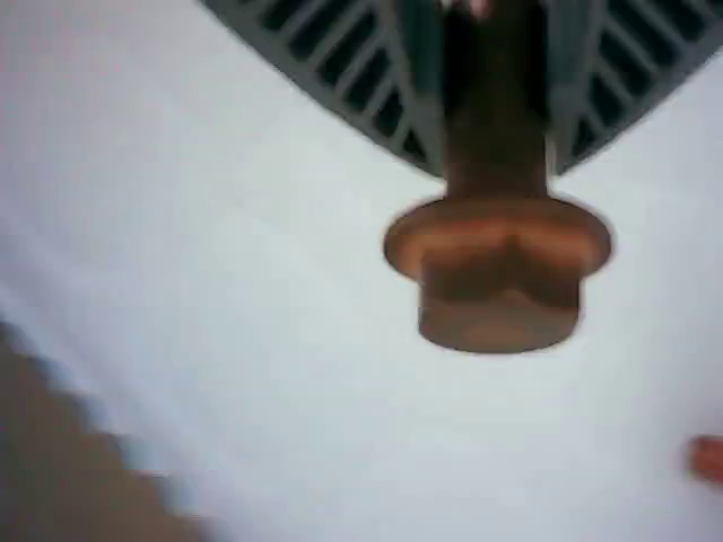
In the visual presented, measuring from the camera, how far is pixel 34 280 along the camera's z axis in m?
0.204

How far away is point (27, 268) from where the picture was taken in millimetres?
204

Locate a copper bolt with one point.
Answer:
[497,265]
